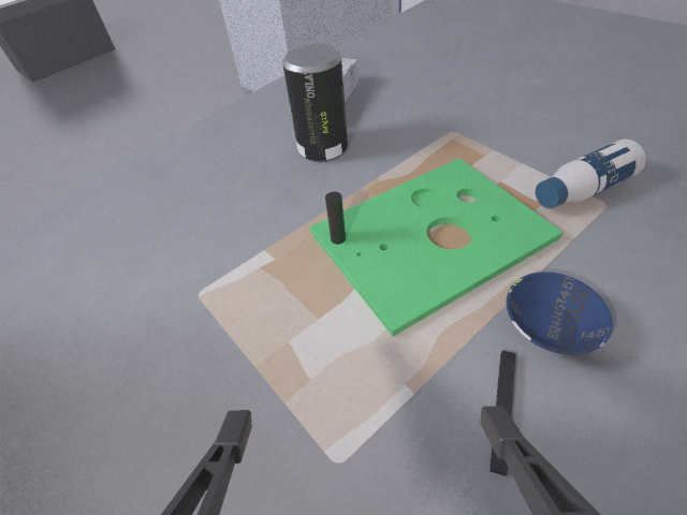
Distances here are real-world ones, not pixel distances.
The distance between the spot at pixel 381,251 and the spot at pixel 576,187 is 21.0 centimetres.
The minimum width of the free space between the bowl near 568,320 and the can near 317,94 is 27.4 centimetres.
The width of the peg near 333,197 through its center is 1.6 centimetres.
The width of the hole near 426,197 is 3.3 centimetres.
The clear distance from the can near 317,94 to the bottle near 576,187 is 23.1 centimetres.
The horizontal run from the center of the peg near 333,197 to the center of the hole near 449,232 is 11.3 centimetres.
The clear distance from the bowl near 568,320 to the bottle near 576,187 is 9.7 centimetres.
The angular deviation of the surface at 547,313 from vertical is 90°.
